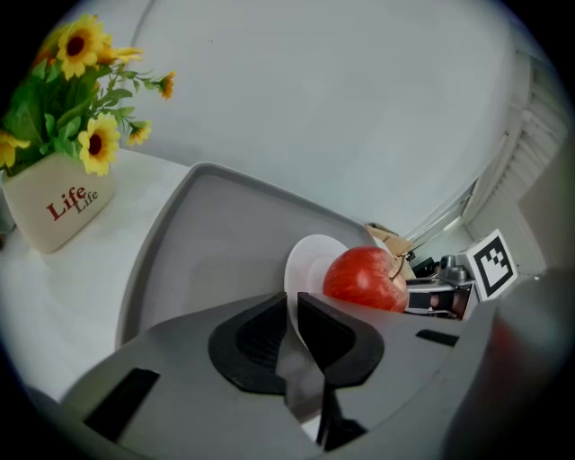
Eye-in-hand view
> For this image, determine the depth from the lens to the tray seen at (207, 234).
The depth is 12.0 cm.
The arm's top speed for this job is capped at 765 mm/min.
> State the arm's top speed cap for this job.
765 mm/min.
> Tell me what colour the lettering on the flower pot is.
The lettering on the flower pot is red.
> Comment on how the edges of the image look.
Dark, rounded corners with wide-angle distortion.
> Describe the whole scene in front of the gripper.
Black gripper fingers reach over a grey tray on a white surface, with a red apple on or beside a round white dish. A pot of yellow artificial-looking flowers stands on the left, and a black-and-white square marker and some equipment are visible on the right. A plain pale wall or panel fills the background.
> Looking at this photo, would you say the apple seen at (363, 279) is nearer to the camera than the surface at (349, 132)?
Yes
